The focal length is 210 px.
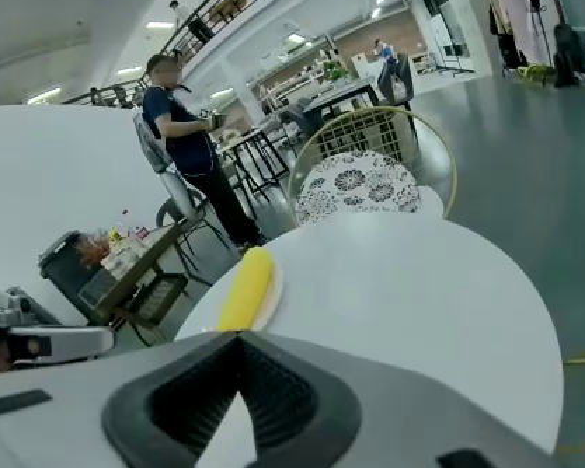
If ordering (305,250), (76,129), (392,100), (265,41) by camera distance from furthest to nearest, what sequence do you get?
(265,41) > (76,129) > (392,100) > (305,250)

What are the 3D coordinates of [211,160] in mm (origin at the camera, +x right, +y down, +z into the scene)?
(-526, -497, 1295)

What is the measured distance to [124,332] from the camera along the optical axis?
1.59 meters

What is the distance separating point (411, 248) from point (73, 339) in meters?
0.40

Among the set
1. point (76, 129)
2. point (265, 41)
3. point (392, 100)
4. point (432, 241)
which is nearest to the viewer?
point (432, 241)

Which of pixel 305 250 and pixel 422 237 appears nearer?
pixel 422 237

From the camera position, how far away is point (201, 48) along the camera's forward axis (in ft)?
11.32

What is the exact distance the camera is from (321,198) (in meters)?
0.77

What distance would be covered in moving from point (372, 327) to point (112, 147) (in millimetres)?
3513

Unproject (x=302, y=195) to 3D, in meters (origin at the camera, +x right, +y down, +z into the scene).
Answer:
(0.039, -0.145, 0.802)

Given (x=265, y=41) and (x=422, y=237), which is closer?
(x=422, y=237)

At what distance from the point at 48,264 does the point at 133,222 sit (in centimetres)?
132.9

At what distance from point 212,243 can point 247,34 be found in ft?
13.63

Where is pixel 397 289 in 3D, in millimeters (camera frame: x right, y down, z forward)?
(129, 66, 251)

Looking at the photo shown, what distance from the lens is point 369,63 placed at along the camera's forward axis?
12.659ft

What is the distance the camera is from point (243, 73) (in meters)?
3.90

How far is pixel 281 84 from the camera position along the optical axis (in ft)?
13.37

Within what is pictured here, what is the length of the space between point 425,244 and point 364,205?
443 mm

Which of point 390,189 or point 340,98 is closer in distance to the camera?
point 390,189

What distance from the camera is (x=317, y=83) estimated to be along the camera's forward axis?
3844mm

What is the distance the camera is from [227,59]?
3.57m

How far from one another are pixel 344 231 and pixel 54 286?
8.751 ft

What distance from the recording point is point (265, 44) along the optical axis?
11.647 feet
